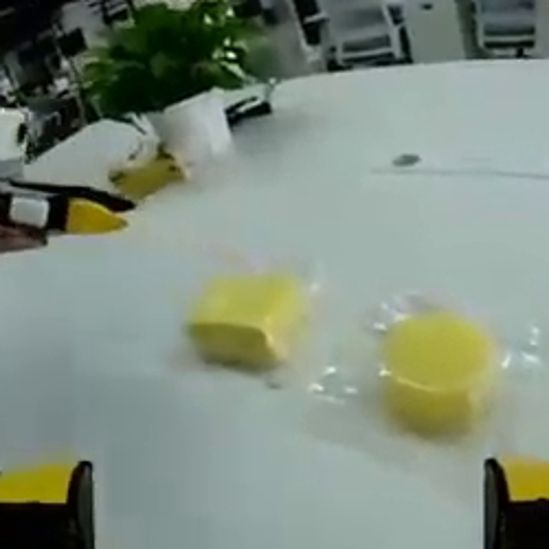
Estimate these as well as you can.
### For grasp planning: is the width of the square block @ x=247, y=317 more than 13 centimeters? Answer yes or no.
No

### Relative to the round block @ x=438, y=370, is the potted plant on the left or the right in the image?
Left

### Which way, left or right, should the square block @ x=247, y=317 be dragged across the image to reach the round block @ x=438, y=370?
Right

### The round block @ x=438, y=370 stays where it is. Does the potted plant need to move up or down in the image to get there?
Down

